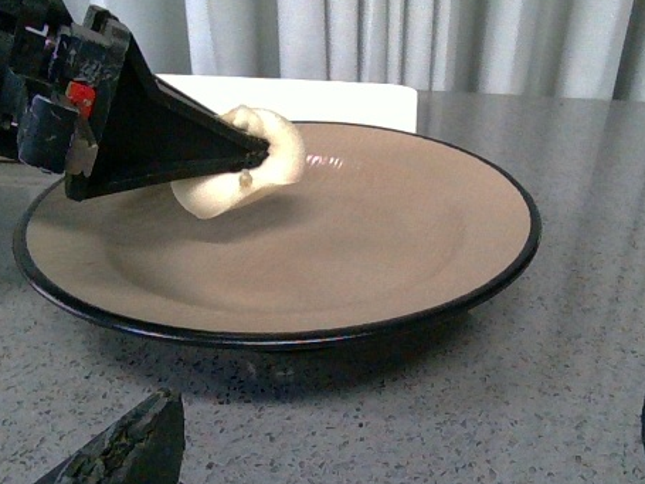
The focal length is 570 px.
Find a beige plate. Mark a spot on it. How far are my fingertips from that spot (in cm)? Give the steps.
Where the fingertips would meet: at (399, 406), depth ≈ 10.0 cm
Beige plate: at (400, 230), depth ≈ 29.2 cm
Ahead = object depth - fingertip depth = 29.2 - 10.0 = 19.2 cm
Right of the fingertips ≈ 1.6 cm
Down from the fingertips ≈ -4.8 cm
Straight-line distance = √(ahead² + right² + down²) = √(19.2² + 1.6² + (-4.8)²) = 19.9 cm
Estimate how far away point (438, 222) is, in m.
0.28
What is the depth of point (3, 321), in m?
0.25
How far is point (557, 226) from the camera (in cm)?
35.0
